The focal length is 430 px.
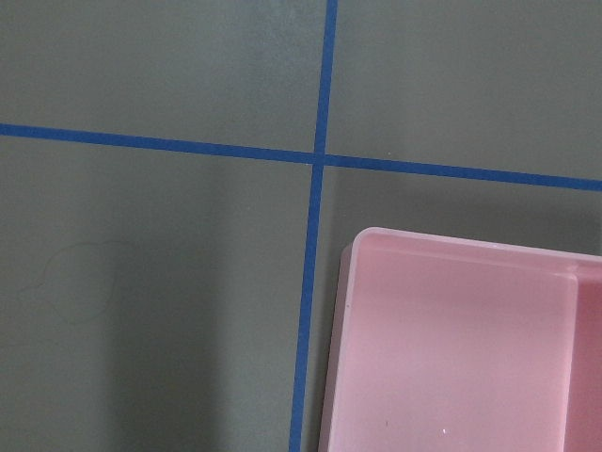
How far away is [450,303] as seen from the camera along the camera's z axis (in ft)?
1.287

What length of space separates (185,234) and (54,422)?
0.196 metres

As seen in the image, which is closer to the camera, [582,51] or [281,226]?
[281,226]

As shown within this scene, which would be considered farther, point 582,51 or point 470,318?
point 582,51

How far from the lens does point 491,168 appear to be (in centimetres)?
40.7

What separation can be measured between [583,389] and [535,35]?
0.330 metres

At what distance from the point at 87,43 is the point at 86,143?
0.091 meters

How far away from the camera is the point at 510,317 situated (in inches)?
15.61

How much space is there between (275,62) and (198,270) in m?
0.202

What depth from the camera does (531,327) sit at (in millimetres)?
398

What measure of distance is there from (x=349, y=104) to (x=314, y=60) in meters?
0.051

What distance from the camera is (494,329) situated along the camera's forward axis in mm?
394

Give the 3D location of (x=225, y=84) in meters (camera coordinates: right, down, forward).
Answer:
(-0.070, -0.128, 0.396)

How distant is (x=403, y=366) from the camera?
15.13 inches

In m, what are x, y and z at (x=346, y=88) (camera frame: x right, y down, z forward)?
(0.041, -0.125, 0.403)

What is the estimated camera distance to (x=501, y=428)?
15.33 inches

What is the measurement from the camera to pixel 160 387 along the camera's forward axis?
378mm

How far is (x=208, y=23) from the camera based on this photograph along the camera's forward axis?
0.398m

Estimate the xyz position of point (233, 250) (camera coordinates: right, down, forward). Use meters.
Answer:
(-0.061, 0.023, 0.388)

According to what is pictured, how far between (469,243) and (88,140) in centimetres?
32.8
